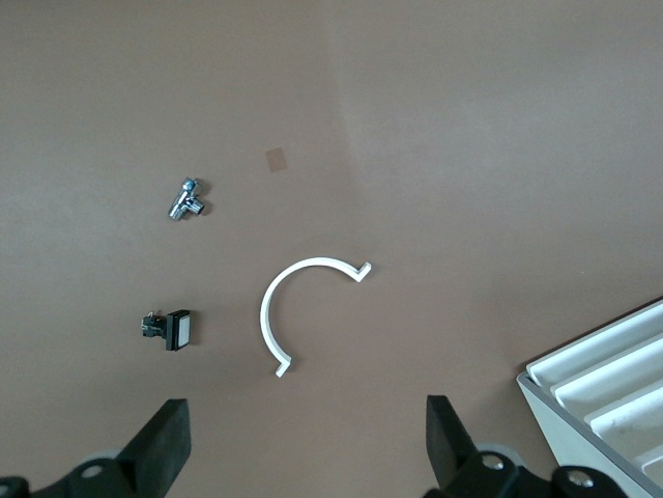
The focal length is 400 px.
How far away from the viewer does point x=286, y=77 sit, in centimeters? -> Point x=286, y=77 lies at roughly 53.6cm from the camera.
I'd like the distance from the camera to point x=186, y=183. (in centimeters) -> The camera is separated from point x=186, y=183 by 53.2cm.
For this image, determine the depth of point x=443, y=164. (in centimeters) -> From the viewpoint of this photo, point x=443, y=164 is 54.7cm away.
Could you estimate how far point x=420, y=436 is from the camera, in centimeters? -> Point x=420, y=436 is at a depth of 57.8cm.
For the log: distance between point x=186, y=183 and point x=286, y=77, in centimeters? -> From point x=186, y=183 to point x=286, y=77 it is 19.4cm.
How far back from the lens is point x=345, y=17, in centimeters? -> The image puts point x=345, y=17 at a depth of 53.1cm.
